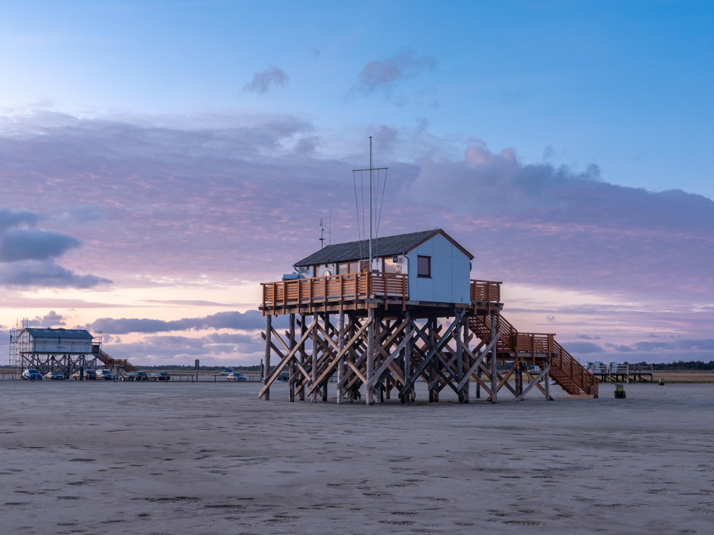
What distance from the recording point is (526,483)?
52.1ft

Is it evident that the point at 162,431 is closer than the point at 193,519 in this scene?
No

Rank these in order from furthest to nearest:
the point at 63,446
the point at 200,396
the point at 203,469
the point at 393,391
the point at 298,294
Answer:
the point at 393,391
the point at 200,396
the point at 298,294
the point at 63,446
the point at 203,469

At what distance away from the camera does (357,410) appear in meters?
39.8

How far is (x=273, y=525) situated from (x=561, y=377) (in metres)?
43.4

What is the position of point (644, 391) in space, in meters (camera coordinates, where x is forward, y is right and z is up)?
(70.12, 23.31, -10.11)

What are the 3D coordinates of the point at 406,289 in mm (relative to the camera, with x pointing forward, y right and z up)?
(43343, 2486, -1120)

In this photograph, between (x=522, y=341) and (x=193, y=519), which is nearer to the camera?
(x=193, y=519)

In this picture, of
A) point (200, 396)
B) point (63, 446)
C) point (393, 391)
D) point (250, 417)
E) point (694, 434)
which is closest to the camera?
point (63, 446)

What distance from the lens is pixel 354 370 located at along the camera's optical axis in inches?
1731

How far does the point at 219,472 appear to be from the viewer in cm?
1742

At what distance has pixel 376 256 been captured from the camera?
4494 cm

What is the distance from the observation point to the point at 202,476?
16782 mm

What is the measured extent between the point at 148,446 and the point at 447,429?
10.3 meters

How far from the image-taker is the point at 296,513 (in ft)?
42.5

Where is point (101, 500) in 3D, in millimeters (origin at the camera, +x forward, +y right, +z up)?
(13900, -4106, -3759)

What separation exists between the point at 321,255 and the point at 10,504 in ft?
121

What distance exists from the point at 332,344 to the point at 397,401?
681 cm

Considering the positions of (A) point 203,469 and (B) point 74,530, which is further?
(A) point 203,469

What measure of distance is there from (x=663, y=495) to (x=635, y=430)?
570 inches

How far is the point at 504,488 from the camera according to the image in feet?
50.0

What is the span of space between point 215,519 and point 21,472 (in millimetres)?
6413

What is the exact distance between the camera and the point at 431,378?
4790cm
